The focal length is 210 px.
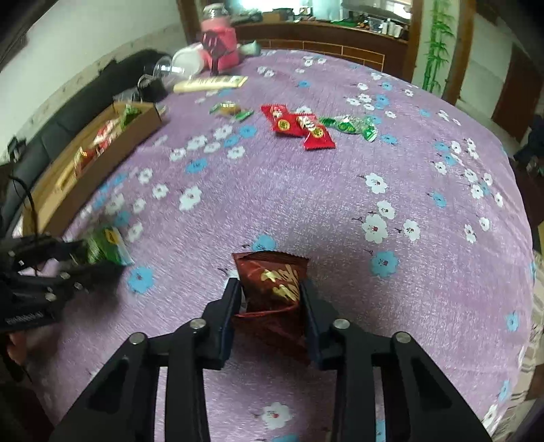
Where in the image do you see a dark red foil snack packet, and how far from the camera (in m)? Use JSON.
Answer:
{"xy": [272, 278], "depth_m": 0.111}

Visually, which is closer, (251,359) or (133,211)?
(251,359)

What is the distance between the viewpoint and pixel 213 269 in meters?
0.145

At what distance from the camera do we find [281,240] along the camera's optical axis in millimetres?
153

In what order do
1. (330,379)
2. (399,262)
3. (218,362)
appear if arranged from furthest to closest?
(399,262)
(330,379)
(218,362)

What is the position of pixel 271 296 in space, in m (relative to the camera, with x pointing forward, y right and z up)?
(0.107, 0.001, -0.035)

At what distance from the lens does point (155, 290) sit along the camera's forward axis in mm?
140

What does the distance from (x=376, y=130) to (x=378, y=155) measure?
0.036 meters

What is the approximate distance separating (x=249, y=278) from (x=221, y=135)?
18.6 centimetres

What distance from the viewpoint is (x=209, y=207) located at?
6.85 inches

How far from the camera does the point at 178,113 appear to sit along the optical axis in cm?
27.8

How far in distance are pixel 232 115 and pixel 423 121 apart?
28.5cm

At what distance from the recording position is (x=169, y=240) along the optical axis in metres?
0.161

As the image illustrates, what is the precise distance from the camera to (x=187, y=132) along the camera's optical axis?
24.1 cm

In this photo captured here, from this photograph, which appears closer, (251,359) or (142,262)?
(251,359)

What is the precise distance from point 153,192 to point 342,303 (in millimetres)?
201

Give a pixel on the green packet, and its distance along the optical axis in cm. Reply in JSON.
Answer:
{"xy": [105, 245], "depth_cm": 14.0}

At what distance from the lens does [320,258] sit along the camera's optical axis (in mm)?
143

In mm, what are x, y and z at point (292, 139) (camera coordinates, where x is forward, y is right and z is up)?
(213, 25, 99)
